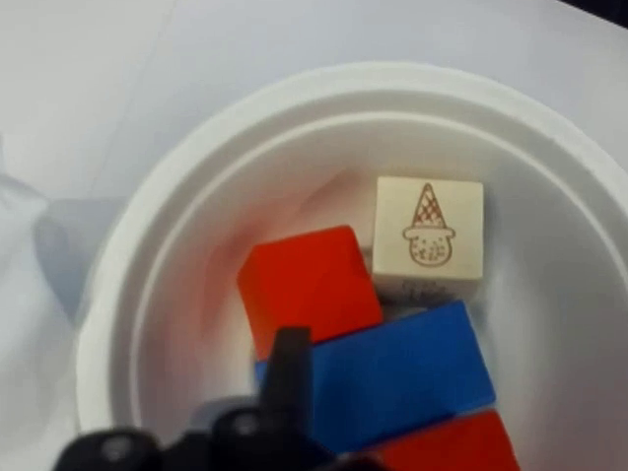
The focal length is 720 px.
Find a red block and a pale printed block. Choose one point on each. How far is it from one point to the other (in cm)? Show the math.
Red block: at (307, 287), depth ≈ 20.0 cm
Pale printed block: at (429, 211), depth ≈ 20.7 cm
Difference in the image plane ≈ 4.1 cm
Depth difference = 20.7 - 20.0 = 0.7 cm
Distance = √(difference in the image plane² + depth difference²) = √(4.1² + 0.7²) = 4.2 cm
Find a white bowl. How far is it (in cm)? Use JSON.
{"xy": [583, 314], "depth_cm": 22.4}
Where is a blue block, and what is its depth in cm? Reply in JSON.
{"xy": [398, 373], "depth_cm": 19.4}
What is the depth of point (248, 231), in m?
0.209
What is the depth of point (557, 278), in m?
0.231
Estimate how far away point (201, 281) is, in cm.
19.9
